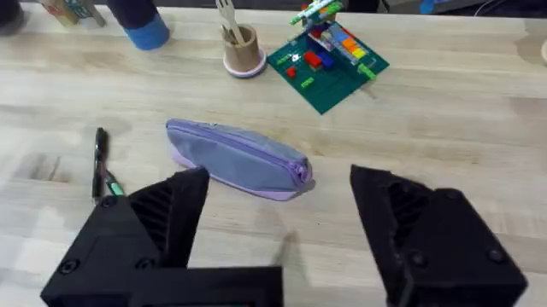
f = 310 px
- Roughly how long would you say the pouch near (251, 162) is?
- around 21 cm
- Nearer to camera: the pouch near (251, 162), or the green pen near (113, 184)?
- the pouch
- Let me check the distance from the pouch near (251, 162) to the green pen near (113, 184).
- around 25 cm
